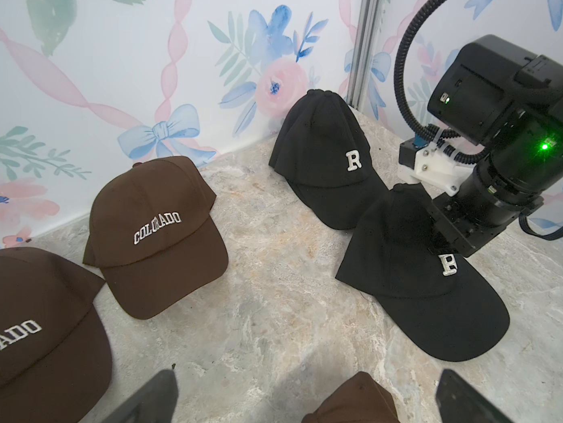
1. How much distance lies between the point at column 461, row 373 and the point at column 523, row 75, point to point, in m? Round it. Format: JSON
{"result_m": 0.32}
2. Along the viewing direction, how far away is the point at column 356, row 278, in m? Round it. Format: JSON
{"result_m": 0.39}
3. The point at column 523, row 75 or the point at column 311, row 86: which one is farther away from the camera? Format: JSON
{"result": "point at column 311, row 86"}
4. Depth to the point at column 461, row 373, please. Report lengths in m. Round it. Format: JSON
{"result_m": 0.32}
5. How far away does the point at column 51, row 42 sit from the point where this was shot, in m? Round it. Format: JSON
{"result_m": 0.39}
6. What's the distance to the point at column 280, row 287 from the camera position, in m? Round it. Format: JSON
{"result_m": 0.40}
